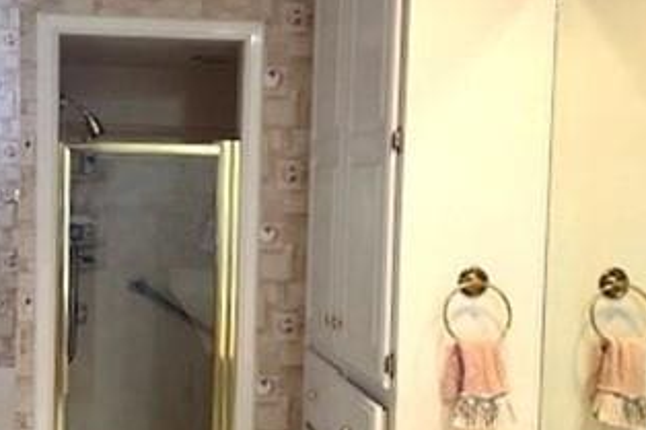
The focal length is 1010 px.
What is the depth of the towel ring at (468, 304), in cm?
234.2
